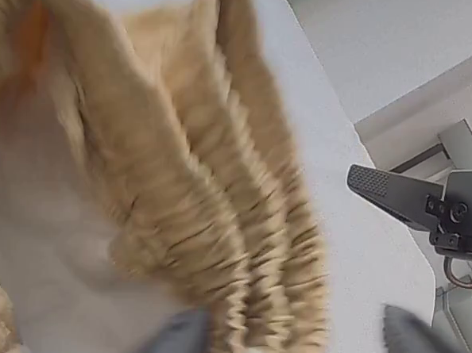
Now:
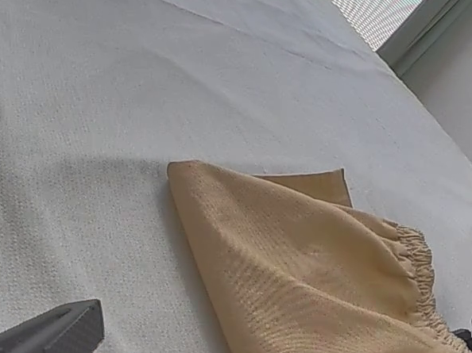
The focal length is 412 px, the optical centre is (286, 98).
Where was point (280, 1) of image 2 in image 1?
out of view
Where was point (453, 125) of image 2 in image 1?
[324, 61]
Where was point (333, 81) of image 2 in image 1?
out of view
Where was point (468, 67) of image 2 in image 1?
[353, 4]
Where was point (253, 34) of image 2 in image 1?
out of view
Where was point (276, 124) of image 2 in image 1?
out of view
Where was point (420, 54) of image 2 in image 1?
out of view
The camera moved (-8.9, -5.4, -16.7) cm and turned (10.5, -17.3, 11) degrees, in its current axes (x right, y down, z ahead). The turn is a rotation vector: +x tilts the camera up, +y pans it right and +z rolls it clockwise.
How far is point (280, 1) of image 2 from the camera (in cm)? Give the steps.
Match in image 1: out of view, so can't triangulate
Estimated depth ≈ 101.5 cm
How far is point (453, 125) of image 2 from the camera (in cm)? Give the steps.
Match in image 1: (324, 61)
Lens distortion: too large to triangulate
Estimated depth ≈ 197.9 cm
